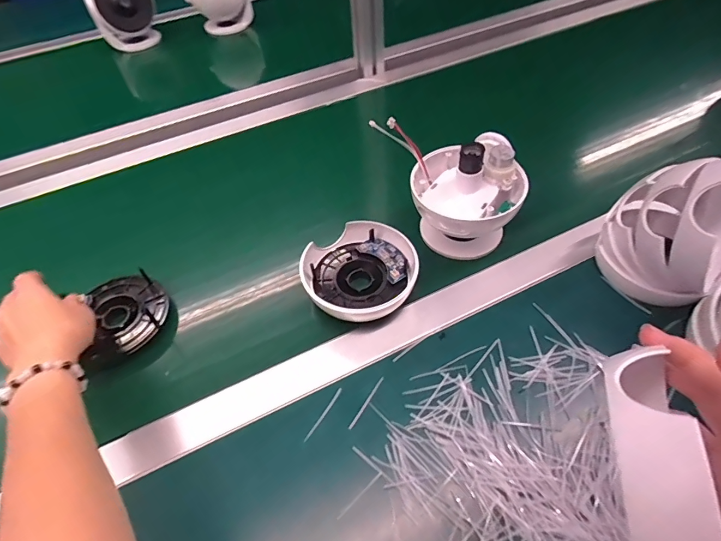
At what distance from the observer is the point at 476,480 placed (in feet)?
1.065

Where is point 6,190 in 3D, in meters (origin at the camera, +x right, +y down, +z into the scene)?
(-0.627, -0.141, 0.743)

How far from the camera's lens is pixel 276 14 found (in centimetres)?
114.6

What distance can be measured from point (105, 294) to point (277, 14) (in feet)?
3.308

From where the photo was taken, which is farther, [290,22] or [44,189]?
[290,22]

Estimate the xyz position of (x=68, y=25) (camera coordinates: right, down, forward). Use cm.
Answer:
(-143.4, -120.1, 206.3)

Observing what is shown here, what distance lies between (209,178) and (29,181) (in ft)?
1.092

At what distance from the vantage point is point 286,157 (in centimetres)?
94.3

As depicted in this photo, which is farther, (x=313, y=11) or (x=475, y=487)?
(x=313, y=11)

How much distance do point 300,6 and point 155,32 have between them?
40.7 cm

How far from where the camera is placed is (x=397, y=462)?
33.6cm

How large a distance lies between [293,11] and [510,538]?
4.101ft

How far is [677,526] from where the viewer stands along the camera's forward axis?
0.155m

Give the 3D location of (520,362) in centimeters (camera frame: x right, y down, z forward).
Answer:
(14.6, 8.4, 38.4)

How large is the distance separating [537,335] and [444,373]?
0.329 feet

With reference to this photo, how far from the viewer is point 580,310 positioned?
451 millimetres

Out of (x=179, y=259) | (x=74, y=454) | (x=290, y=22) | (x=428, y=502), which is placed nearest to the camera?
(x=74, y=454)

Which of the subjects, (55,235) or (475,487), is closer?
(475,487)

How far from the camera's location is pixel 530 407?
35.8cm

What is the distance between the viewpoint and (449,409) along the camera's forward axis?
35.9cm

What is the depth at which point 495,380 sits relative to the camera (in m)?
0.375

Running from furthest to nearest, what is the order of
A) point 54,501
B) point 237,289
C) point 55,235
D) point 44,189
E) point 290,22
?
point 290,22
point 55,235
point 44,189
point 237,289
point 54,501

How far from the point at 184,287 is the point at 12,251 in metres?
0.346
